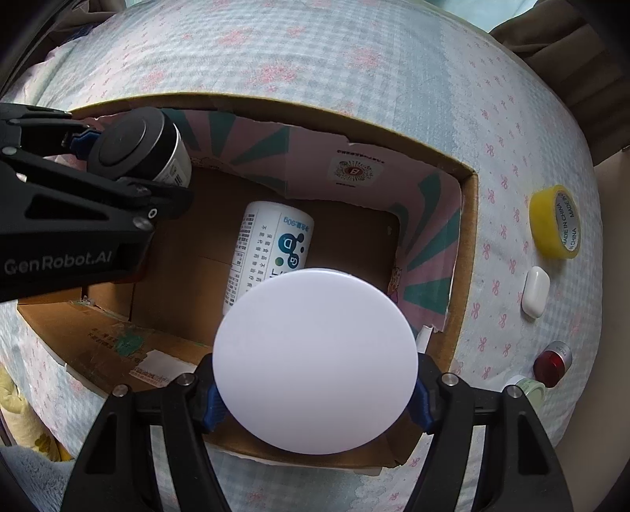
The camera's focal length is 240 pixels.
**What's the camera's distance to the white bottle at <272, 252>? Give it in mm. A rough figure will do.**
143

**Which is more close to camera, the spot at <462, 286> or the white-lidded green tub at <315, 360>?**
white-lidded green tub at <315, 360>

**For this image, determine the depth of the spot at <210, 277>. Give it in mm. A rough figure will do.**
182

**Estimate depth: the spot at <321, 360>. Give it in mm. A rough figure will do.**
67

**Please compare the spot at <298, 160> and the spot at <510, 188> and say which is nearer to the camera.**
spot at <298, 160>

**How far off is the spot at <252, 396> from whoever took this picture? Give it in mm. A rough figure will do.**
67

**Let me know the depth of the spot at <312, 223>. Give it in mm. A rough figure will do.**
161

